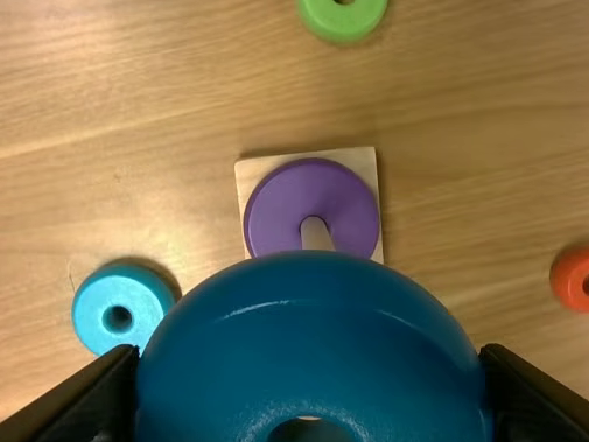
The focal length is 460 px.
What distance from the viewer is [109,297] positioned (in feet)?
0.92

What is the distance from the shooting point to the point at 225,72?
0.907 ft

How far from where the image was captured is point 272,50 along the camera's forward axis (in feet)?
0.90

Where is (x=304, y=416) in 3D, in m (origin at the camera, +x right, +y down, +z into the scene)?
(0.002, 0.033, 0.076)

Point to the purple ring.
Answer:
(275, 205)

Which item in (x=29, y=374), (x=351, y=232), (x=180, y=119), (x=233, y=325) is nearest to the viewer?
(x=233, y=325)

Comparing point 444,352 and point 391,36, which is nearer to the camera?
point 444,352

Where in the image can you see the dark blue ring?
(311, 337)

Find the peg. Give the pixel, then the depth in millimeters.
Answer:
[317, 236], 218 millimeters

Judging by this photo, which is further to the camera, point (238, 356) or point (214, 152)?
point (214, 152)

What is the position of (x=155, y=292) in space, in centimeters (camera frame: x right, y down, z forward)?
(-8.5, 4.4, 28.1)

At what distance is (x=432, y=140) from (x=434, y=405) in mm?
238

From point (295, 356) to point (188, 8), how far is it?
254 millimetres

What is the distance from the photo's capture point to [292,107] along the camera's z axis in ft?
0.92

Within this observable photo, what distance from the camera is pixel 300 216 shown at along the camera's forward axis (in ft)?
0.83

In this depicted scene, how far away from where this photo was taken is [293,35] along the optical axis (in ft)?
0.90

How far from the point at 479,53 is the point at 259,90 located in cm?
13.8

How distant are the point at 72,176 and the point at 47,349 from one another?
11.8cm

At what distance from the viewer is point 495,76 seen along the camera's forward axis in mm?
282

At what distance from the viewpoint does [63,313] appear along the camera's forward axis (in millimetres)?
301
